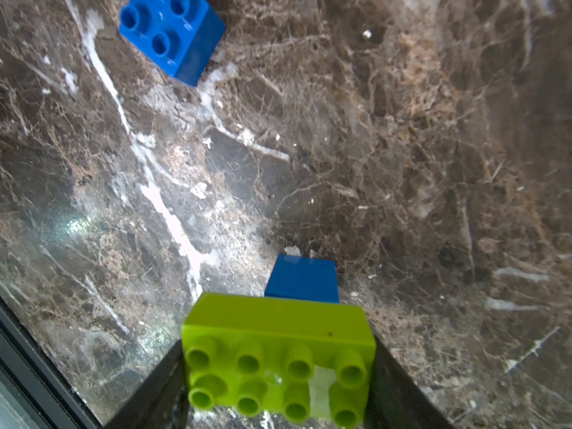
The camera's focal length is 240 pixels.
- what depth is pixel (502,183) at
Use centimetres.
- roughly 11.7cm
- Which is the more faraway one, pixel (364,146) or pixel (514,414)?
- pixel (514,414)
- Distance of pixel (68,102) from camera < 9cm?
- no
